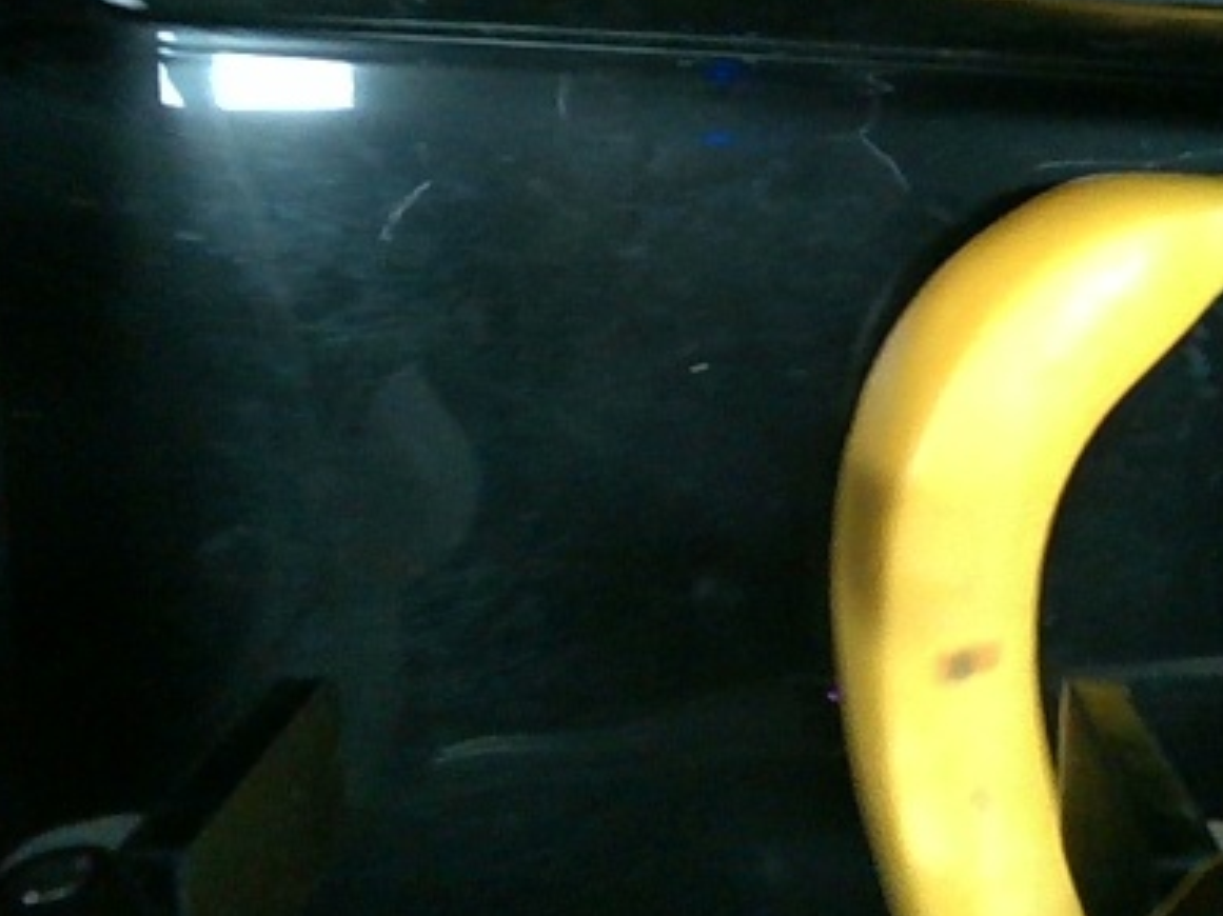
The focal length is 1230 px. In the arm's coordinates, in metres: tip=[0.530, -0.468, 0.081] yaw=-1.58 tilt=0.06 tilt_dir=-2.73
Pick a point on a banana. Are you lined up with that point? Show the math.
Banana: at (974, 557)
Where the gripper would land: (717, 534)
Offset right in the image ~ 0.045 m
Offset up in the image ~ 0.008 m
Image right, in the arm's axes = (cos(yaw), sin(yaw)) = (cos(-1.58), sin(-1.58)) = (-0.009, -1.000)
Image up, in the arm's axes = (-sin(yaw), cos(yaw)) = (1.000, -0.009)
Move = offset right * image right + offset up * image up = 0.045 * (-0.009, -1.000) + 0.008 * (1.000, -0.009) = (0.008, -0.045) m
Target = tip + move = (0.530, -0.468) + (0.008, -0.045) = (0.538, -0.513) m
Length of the move = sqrt(0.008**2 + (-0.045)**2) = 0.046 m
Lined up (within 0.02 m)? 0.046 >= 0.02, so no
